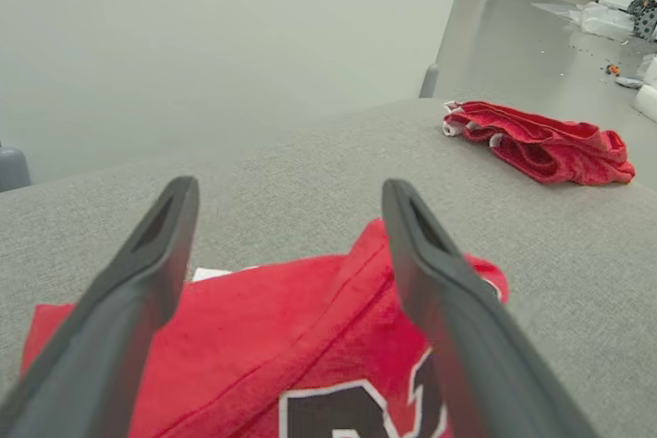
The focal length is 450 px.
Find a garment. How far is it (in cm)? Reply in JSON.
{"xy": [561, 150], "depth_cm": 41.7}
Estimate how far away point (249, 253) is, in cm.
29.7
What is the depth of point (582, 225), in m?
0.381
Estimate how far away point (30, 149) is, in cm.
63.4
